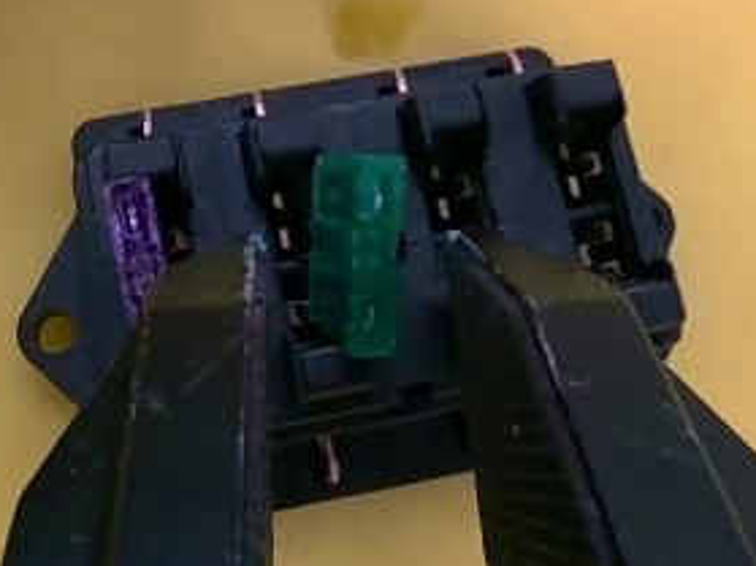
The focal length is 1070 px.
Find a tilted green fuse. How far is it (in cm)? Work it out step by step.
Pixel: (353, 247)
Opposite edges: (349, 355), (361, 153)
Size in the image = √((361 − 349)² + (355 − 153)²) = 202 px
Physical size ≈ 2.1 cm
Distance = focal length × physical size / size in the image = 1070 × 2.1 / 202 = 11.1 cm
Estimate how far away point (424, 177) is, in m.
0.122
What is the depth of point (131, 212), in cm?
12.0
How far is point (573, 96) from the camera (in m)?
0.119
